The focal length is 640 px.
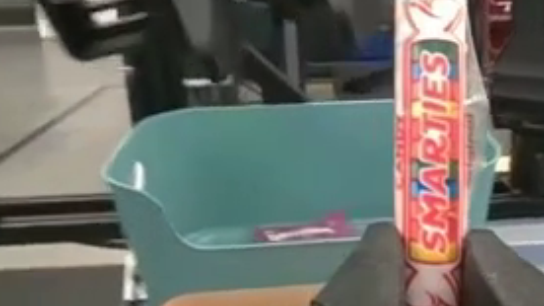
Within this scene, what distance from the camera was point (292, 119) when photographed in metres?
0.57

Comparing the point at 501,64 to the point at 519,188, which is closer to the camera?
the point at 501,64

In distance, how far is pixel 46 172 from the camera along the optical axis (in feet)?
10.84

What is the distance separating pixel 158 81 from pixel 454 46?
49.4 cm

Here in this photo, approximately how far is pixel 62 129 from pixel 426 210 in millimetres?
4057

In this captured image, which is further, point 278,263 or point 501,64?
point 501,64

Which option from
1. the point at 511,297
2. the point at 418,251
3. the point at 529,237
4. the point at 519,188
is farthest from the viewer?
the point at 519,188

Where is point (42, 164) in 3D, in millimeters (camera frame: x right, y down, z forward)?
(-1114, 57, 3396)

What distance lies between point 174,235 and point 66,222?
0.25m

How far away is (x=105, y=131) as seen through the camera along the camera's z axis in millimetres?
3863

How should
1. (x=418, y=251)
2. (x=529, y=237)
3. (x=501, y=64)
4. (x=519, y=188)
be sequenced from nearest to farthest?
(x=418, y=251), (x=529, y=237), (x=501, y=64), (x=519, y=188)

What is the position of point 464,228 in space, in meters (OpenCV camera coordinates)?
(0.030, 0.012, 0.097)

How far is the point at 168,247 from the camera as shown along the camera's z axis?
16.78 inches

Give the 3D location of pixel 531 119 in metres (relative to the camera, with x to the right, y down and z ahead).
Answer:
(0.238, -0.031, 0.558)

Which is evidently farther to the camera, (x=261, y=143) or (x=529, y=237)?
(x=261, y=143)

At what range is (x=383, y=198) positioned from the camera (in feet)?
1.91

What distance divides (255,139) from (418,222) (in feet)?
1.57

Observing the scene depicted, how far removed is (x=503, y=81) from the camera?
1.800 feet

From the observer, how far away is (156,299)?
0.46 m

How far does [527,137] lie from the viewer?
1.900 ft

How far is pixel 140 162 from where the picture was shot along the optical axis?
527 mm

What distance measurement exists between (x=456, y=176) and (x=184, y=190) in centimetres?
48.7

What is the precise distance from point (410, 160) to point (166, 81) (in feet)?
1.62
